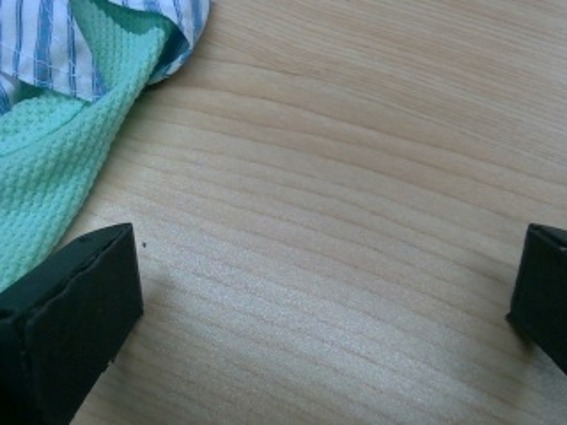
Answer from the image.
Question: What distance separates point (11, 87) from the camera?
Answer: 4.4 in

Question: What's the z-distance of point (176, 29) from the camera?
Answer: 4.9 in

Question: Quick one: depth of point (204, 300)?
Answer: 3.8 in

